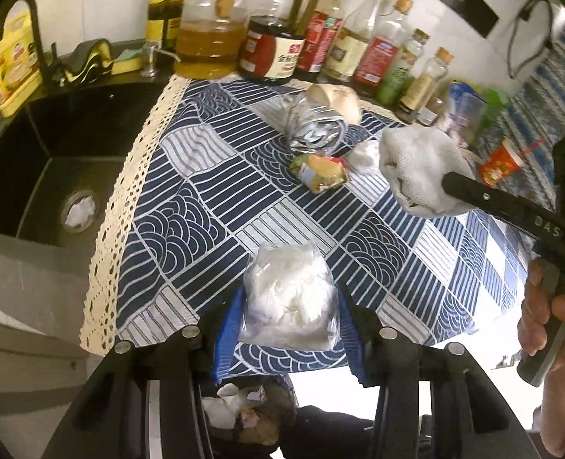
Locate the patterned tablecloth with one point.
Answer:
(183, 210)

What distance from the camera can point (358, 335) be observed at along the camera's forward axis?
0.077 m

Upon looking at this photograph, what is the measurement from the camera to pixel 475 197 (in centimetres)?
13.2

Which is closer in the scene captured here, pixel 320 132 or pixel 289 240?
pixel 289 240

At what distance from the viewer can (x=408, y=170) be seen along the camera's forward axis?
156 millimetres

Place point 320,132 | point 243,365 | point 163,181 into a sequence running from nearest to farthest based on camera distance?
1. point 243,365
2. point 163,181
3. point 320,132

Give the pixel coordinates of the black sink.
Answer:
(33, 163)

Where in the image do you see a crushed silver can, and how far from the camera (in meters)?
(314,127), 0.245 meters

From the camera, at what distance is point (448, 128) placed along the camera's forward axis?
0.461m

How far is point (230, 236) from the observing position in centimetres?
21.3

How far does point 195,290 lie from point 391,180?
181 millimetres

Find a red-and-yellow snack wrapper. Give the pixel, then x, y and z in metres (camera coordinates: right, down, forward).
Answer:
(321,168), at (0.043, -0.068, 0.256)

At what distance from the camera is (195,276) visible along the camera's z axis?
18.6cm

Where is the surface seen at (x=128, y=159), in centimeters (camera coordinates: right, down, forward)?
(-17.5, -7.8, 21.8)

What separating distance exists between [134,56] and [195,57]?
0.455 feet

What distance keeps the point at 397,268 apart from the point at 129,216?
0.941 feet

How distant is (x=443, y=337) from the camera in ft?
0.718

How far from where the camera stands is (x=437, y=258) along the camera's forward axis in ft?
0.890

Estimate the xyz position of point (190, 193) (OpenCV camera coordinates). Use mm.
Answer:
(-91, -35, 221)

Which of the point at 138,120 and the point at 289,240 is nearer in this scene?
the point at 289,240

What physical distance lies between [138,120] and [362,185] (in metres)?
0.312
